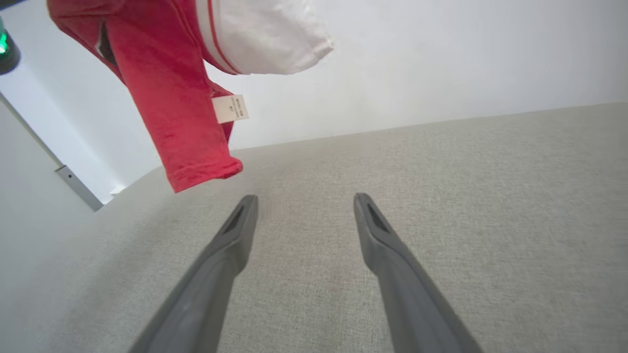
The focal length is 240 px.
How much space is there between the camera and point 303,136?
679 mm

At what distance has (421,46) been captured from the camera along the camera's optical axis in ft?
1.582

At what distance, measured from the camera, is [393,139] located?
37.7 cm

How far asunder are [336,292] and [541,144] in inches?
11.47

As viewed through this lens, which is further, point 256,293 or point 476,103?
point 476,103

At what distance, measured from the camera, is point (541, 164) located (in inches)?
9.47

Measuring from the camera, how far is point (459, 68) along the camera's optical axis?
0.486 metres

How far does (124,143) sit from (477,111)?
3.839 ft

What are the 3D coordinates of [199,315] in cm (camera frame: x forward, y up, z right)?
(6.0, -3.1, -2.9)

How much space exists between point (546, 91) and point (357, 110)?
387 mm

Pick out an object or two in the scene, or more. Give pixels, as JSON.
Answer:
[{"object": "garment", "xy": [186, 98]}]

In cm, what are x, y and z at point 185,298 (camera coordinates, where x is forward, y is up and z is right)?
(6.2, -2.7, -3.4)

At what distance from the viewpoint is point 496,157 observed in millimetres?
269

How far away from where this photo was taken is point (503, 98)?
0.492 m

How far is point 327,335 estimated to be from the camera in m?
0.179

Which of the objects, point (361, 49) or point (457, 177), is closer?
point (457, 177)

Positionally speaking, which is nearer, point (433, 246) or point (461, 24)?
point (433, 246)

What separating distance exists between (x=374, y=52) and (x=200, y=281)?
0.578m
